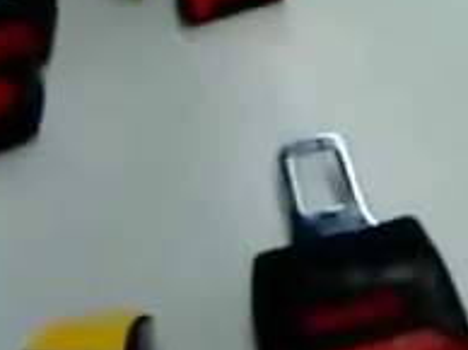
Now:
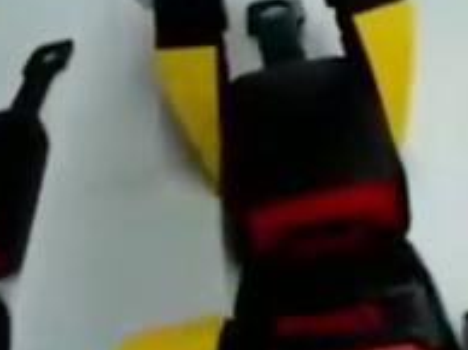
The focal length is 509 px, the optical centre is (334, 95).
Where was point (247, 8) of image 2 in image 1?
out of view
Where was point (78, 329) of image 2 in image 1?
[92, 77]
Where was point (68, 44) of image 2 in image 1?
out of view
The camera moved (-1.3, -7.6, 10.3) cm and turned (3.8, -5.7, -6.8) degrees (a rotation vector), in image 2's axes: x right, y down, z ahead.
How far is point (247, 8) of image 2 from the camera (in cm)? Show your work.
In image 1: out of view, so can't triangulate
Depth by eye ≈ 26.0 cm
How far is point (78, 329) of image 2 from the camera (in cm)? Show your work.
In image 1: (92, 77)
Lens distortion: too large to triangulate
Depth by eye ≈ 12.8 cm
